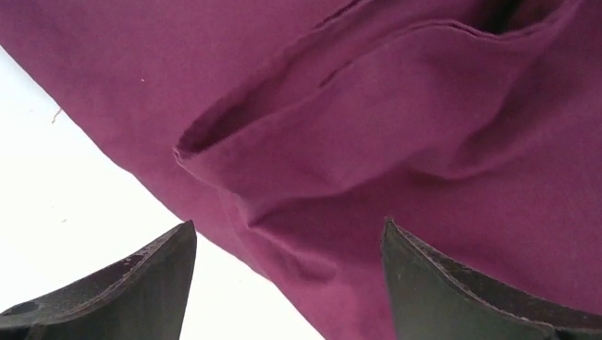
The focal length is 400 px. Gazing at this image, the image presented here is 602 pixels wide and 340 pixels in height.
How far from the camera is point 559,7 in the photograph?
0.19 meters

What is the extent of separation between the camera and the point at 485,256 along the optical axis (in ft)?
0.75

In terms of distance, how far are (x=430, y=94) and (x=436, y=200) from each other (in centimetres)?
6.3

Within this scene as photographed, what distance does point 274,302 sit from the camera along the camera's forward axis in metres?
0.27

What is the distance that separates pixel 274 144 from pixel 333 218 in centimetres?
4.8

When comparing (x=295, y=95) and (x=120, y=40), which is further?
(x=120, y=40)

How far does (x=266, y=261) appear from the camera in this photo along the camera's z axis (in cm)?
19.7

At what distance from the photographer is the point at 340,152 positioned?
0.20m

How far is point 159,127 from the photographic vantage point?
9.98 inches

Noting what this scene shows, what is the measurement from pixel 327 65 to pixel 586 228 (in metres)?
0.18

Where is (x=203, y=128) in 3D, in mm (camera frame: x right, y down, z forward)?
(-47, -20, 191)

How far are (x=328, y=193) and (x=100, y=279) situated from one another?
125 millimetres

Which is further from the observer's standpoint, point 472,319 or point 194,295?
point 194,295

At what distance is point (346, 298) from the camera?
18.8cm

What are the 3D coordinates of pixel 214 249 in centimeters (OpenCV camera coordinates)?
(-6.1, 5.6, 27.4)

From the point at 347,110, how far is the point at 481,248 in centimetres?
11.6

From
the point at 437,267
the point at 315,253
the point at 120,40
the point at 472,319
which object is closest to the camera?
the point at 472,319

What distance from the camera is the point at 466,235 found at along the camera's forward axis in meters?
0.23

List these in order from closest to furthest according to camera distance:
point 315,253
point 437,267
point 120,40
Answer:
point 437,267, point 315,253, point 120,40

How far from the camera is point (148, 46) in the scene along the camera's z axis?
25.4cm

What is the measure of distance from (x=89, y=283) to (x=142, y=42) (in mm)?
206

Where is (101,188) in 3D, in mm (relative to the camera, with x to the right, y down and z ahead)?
(-142, 13, 277)

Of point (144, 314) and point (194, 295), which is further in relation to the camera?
point (194, 295)
